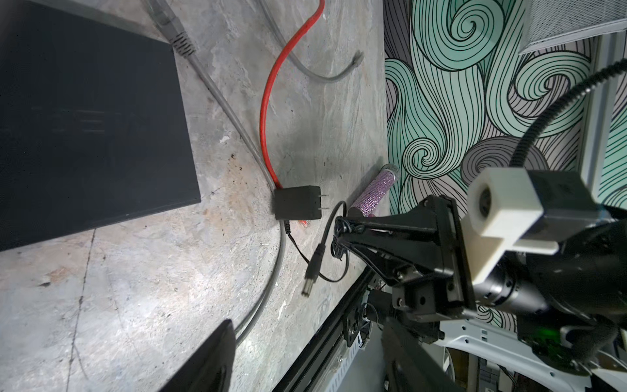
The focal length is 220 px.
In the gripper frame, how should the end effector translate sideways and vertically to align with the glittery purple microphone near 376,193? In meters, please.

right 0.15 meters, down 0.10 meters

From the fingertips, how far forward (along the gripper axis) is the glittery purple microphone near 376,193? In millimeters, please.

350 millimeters

